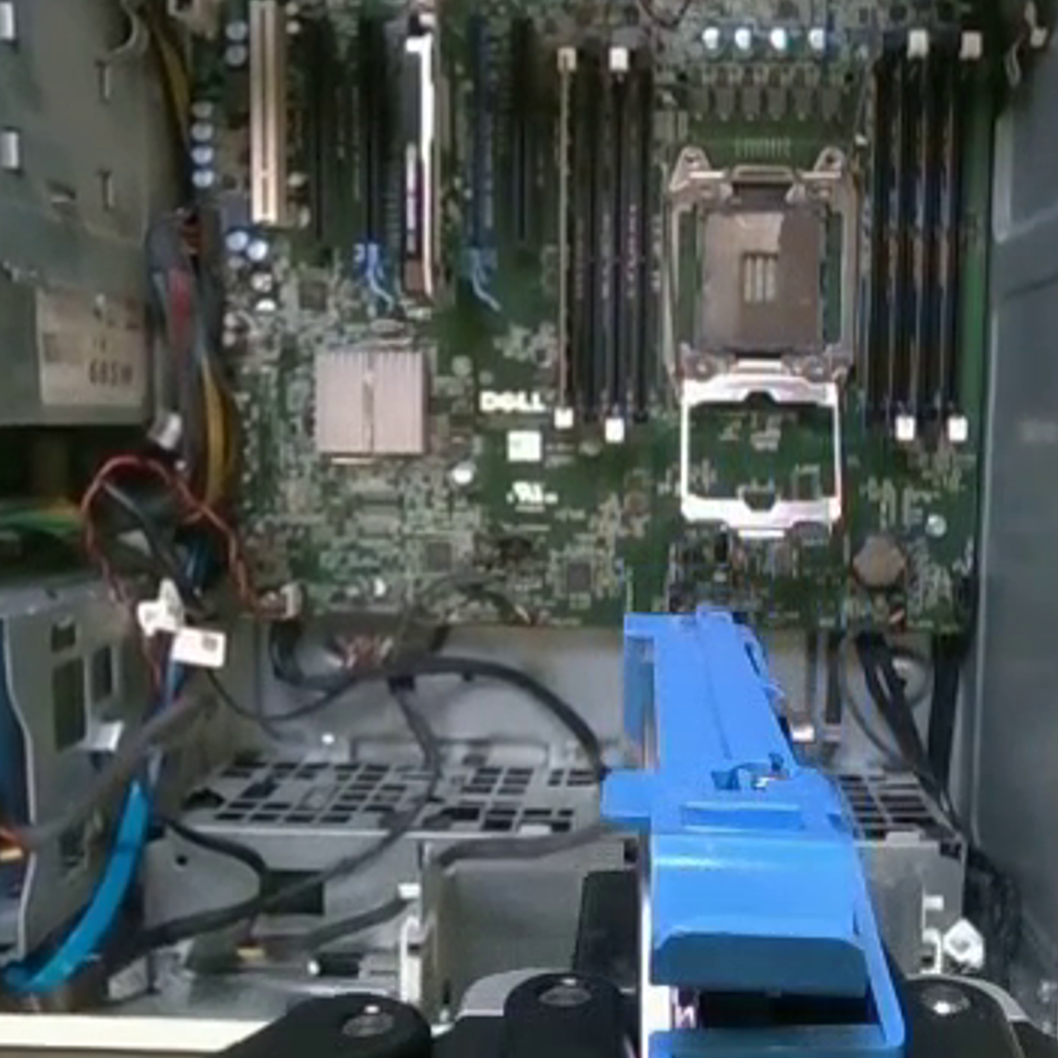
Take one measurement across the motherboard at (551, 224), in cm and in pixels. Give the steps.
Real span: about 31.2 cm
Edges: (215, 217), (983, 234)
Span in the image = sqrt((983 - 215)^2 + (234 - 217)^2) = 768 px
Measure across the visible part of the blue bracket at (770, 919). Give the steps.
Real span: about 2.1 cm
Edges: (650, 938), (868, 904)
Span in the image = sqrt((868 - 650)^2 + (938 - 904)^2) = 221 px
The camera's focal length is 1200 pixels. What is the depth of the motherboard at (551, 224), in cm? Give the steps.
Distance from the camera = focal length * real span / span in the image = 1200 * 31.2 / 768 = 48.8 cm
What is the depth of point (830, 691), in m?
0.523
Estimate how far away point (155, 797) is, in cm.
44.1
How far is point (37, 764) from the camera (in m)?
0.386
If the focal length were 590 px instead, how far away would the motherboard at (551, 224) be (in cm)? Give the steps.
Distance from the camera = focal length * real span / span in the image = 590 * 31.2 / 768 = 24.0 cm
